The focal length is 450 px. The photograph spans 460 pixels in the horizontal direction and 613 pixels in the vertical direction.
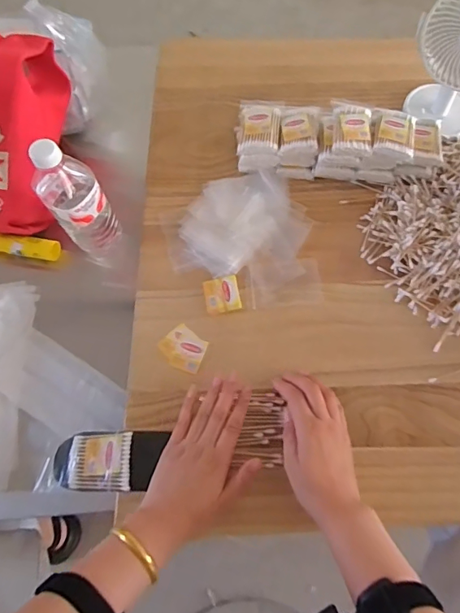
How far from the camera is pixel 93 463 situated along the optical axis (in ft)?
1.864

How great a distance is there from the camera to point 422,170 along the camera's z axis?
0.636m

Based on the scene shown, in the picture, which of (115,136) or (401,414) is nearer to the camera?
(401,414)

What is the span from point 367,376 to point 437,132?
360 millimetres

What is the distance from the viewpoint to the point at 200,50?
28.07 inches

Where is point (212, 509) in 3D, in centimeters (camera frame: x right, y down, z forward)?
(-1.5, 20.5, 50.4)

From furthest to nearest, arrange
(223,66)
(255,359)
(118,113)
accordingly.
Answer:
(118,113), (223,66), (255,359)

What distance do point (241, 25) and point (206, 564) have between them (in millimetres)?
1517

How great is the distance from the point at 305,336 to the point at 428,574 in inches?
11.61

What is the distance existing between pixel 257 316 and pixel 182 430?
0.543 feet

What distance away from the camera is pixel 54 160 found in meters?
0.504

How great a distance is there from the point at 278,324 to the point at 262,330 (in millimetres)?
22

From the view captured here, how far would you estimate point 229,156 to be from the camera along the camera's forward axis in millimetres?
699

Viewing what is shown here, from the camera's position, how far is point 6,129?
0.620 meters

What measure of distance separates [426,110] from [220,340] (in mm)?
491

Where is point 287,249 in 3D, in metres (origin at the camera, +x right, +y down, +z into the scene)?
(0.081, -0.082, 0.624)

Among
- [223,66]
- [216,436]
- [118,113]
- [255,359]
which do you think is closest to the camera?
[216,436]

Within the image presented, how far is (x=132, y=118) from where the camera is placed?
0.801 m

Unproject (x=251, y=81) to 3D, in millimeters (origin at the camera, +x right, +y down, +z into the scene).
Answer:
(36, -375, 715)

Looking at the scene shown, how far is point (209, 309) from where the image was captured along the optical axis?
60.0 cm

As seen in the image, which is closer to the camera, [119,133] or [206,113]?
[206,113]

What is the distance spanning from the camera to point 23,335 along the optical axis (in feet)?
2.200
